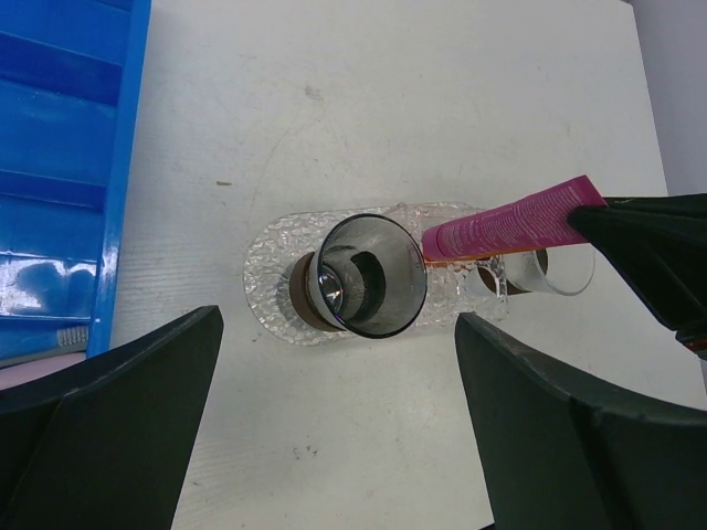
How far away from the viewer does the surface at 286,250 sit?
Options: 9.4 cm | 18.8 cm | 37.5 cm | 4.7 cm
37.5 cm
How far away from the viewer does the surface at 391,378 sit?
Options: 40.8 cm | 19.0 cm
40.8 cm
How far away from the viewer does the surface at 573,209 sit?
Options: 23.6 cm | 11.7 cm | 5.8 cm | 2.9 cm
23.6 cm
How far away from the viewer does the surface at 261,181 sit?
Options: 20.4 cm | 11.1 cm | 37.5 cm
37.5 cm
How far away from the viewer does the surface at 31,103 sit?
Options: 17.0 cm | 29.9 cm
29.9 cm
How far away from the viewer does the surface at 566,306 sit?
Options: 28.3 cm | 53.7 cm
53.7 cm
